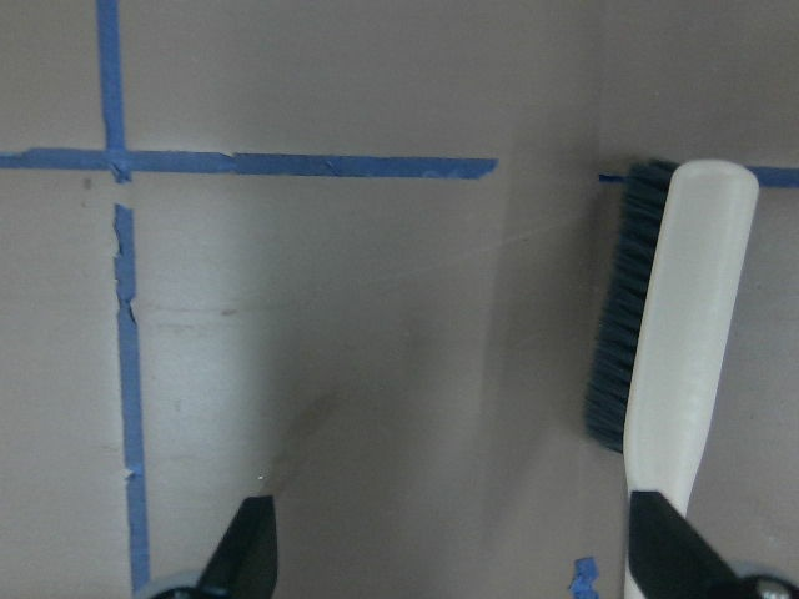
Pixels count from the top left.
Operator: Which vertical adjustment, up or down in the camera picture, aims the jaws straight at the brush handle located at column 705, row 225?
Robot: up
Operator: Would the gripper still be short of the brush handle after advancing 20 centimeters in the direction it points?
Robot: no
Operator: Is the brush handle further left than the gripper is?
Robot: no
